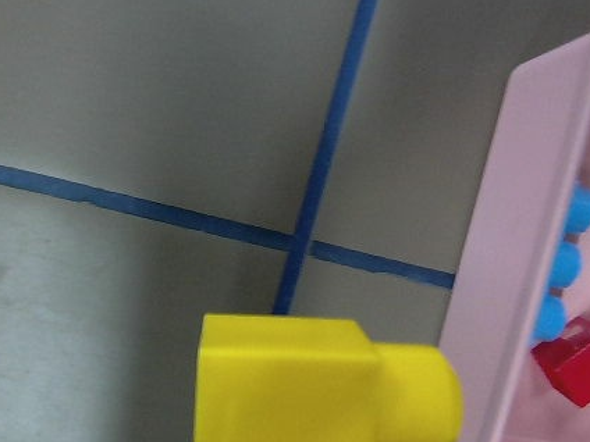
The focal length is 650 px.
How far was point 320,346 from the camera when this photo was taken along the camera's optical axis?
13.5 centimetres

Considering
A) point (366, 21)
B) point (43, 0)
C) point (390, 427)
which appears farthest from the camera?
point (366, 21)

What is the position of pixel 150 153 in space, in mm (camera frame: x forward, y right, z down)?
(355, -79, -37)

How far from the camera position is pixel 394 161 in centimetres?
37.5

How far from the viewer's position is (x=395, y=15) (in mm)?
367

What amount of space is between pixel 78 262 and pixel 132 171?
0.059 metres

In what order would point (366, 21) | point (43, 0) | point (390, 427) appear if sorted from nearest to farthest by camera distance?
1. point (390, 427)
2. point (43, 0)
3. point (366, 21)

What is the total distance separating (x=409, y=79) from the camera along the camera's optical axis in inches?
14.63

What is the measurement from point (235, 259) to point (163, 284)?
0.142 ft

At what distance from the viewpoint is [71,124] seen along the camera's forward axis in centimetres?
34.7

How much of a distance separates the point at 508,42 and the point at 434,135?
68 millimetres

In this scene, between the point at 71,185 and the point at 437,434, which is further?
the point at 71,185

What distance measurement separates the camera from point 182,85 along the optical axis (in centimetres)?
35.3

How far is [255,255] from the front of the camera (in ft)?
1.212

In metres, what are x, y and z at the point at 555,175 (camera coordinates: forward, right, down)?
(0.291, 0.116, -0.020)

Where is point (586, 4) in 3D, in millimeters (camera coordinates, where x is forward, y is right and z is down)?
(383, 169, -125)

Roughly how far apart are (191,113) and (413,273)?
0.159m

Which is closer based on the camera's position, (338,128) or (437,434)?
(437,434)

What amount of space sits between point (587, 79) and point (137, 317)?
258 millimetres

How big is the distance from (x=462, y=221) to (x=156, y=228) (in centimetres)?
17.9

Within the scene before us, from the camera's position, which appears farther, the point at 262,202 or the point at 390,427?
the point at 262,202

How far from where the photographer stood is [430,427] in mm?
139

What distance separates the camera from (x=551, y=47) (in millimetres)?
382
